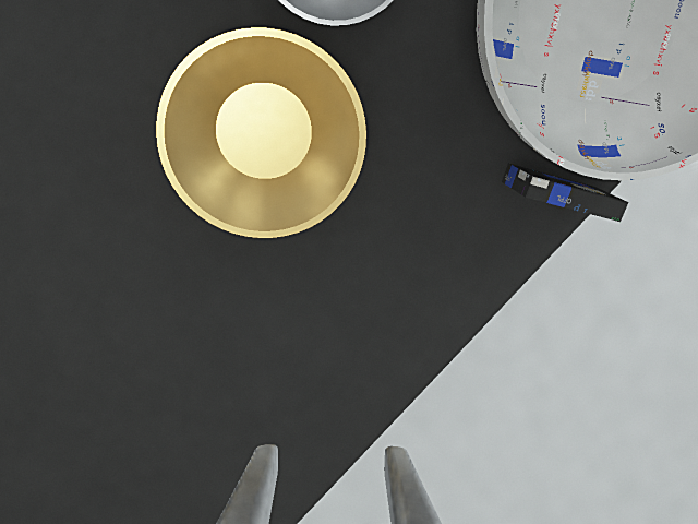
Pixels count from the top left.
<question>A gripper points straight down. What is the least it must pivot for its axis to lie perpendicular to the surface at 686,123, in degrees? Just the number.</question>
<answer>62</answer>
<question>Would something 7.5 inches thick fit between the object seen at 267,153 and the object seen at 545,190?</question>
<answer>no</answer>
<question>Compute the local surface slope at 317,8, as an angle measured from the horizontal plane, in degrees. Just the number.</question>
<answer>51</answer>
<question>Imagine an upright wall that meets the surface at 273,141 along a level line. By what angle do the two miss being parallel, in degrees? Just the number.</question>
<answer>90</answer>
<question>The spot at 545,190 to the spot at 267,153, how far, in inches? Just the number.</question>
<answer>7.5</answer>
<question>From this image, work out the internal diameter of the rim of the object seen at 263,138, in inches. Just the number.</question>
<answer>4.9</answer>
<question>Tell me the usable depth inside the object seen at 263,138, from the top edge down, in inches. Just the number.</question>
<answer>1.2</answer>
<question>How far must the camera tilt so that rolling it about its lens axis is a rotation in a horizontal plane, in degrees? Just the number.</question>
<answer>21</answer>
